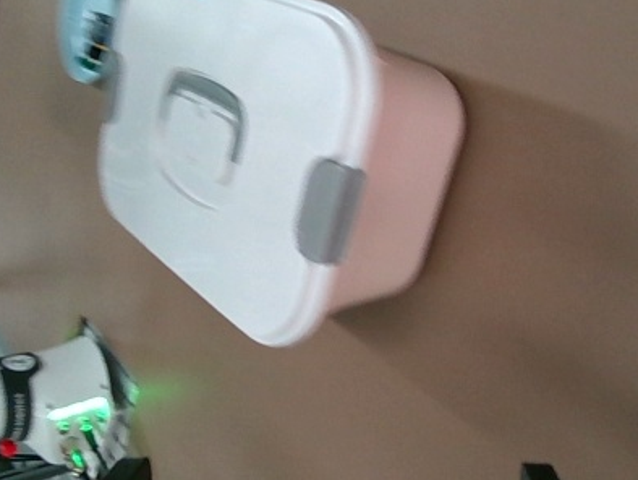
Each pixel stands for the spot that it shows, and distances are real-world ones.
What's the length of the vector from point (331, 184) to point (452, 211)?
Close to 15 centimetres.
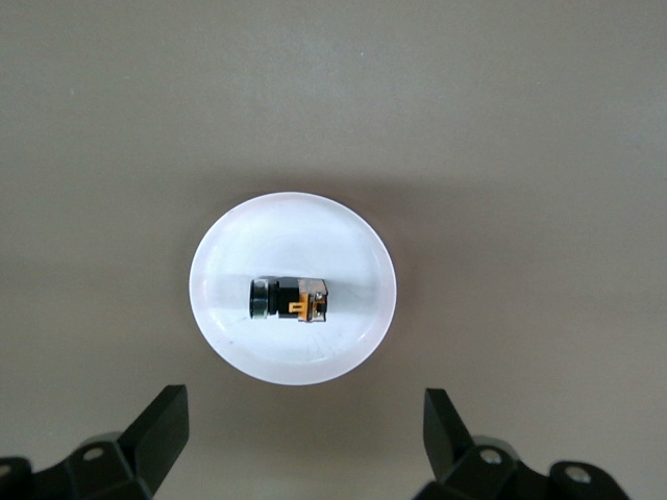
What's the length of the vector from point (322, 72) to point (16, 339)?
Close to 39 centimetres.
